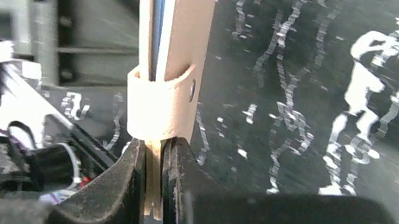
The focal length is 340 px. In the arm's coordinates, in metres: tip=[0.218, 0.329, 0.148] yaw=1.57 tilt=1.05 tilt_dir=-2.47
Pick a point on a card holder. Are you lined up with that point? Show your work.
Card holder: pixel (181, 23)
Spot straight below the gripper: (299, 111)
Error right in the picture ≈ 0.021 m (as if seen from straight overhead; perspective puts the point's pixel left of the landing spot)
Error up in the picture ≈ 0.049 m
Picture right, in the arm's axes = (cos(yaw), sin(yaw)) = (cos(1.57), sin(1.57)) = (0.001, 1.000)
Picture up, in the arm's axes = (-sin(yaw), cos(yaw)) = (-1.000, 0.001)
Move = error right × picture right + error up × picture up = 0.021 × (0.001, 1.000) + 0.049 × (-1.000, 0.001) = (-0.049, 0.021) m
Target = tip + move = (0.218, 0.329) + (-0.049, 0.021) = (0.169, 0.350) m
Length of the move = √((-0.049)² + 0.021²) = 0.053 m
Lined up (within 0.02 m)? 0.053 ≥ 0.02, so no
